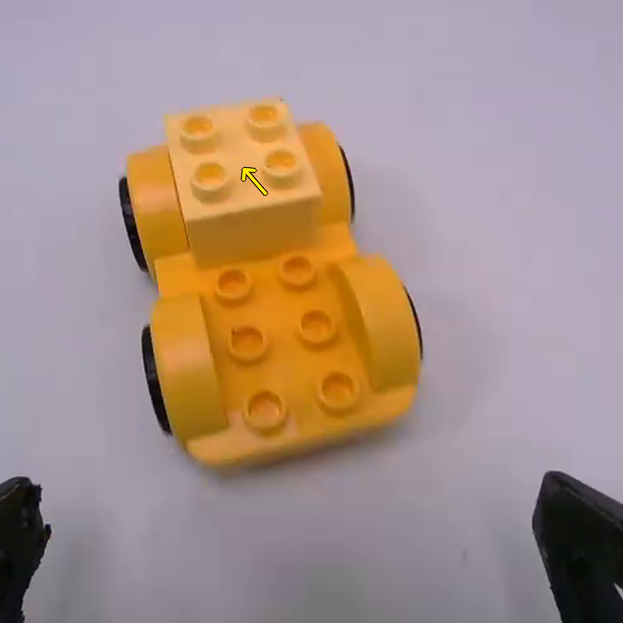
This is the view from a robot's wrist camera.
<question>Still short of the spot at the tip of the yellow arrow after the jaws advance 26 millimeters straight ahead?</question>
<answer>yes</answer>
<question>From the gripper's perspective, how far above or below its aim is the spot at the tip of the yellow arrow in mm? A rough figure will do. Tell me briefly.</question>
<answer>Just 52 millimeters up.</answer>
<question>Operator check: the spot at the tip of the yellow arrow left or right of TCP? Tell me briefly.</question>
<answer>Easy: left.</answer>
